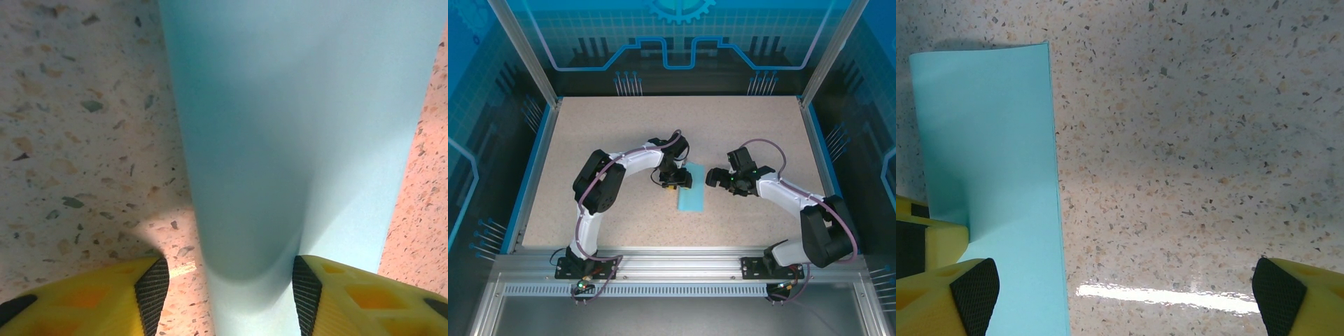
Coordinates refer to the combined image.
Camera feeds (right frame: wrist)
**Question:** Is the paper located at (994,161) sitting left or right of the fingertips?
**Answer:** Left

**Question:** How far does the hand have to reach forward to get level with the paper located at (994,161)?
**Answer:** 92mm

